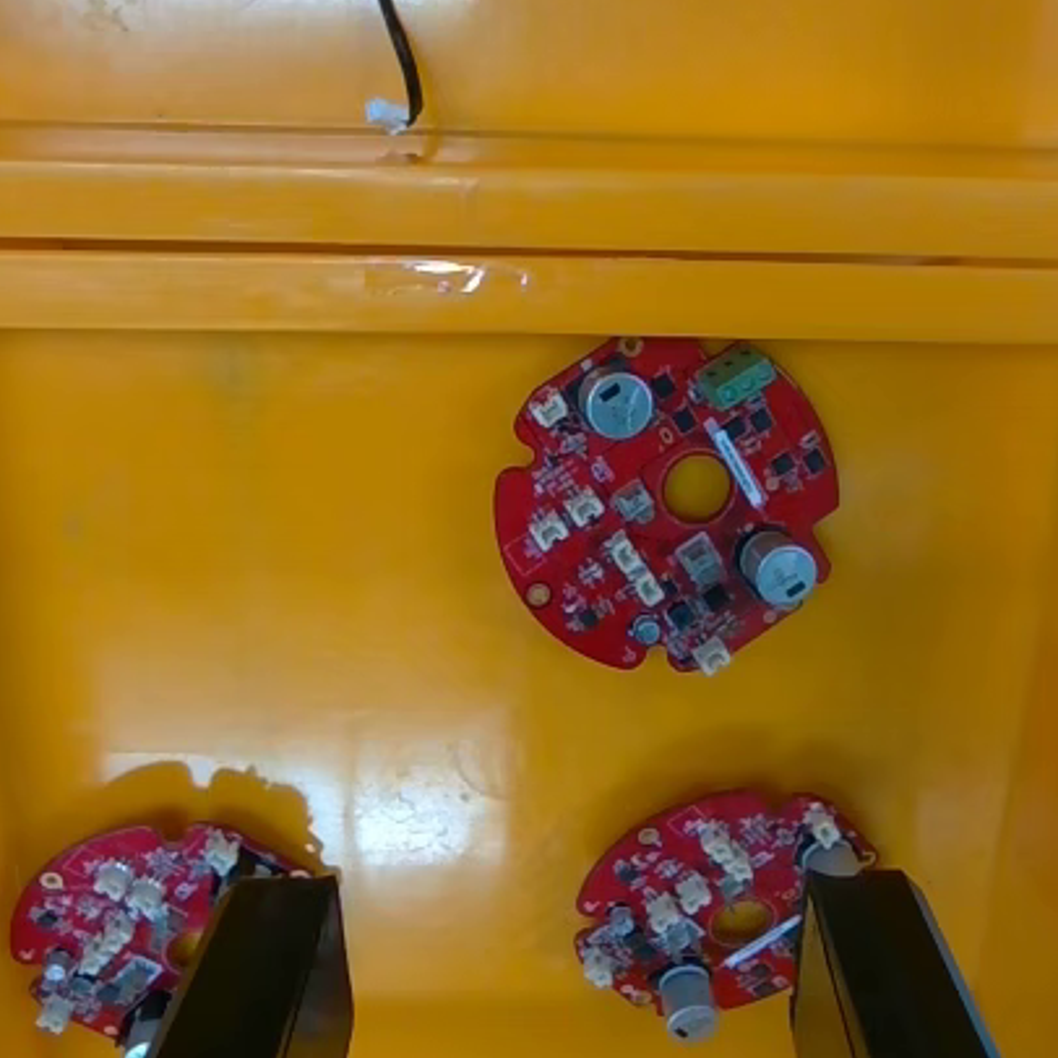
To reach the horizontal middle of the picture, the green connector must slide left.
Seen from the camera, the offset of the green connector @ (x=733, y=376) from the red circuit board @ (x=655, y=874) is 0.6 inches to the right, 5.6 inches up and 1.7 inches back.
